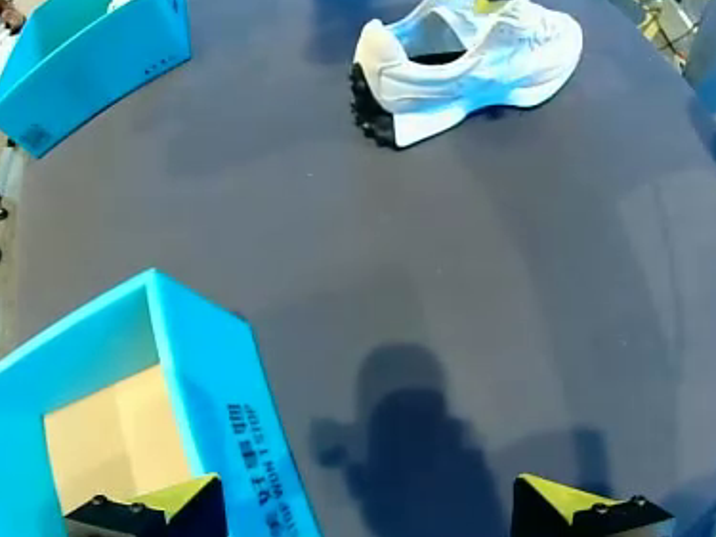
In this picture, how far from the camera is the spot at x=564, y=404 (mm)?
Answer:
286 millimetres
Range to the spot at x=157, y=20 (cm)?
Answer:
40.8 centimetres
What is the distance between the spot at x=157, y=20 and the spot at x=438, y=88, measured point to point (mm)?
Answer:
377 millimetres
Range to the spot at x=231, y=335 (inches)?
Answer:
11.6 inches
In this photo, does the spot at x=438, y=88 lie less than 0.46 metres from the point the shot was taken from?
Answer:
yes
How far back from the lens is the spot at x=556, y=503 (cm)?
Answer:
7.7 centimetres
